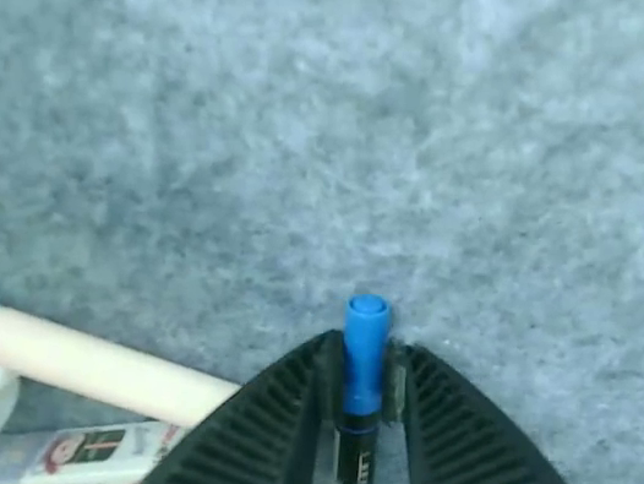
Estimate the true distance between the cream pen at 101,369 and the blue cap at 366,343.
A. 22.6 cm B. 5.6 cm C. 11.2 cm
B. 5.6 cm
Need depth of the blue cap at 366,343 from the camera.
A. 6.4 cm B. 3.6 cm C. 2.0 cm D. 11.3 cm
D. 11.3 cm
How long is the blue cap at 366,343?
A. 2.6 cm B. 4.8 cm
A. 2.6 cm
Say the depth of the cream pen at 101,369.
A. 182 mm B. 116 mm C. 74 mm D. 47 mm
B. 116 mm
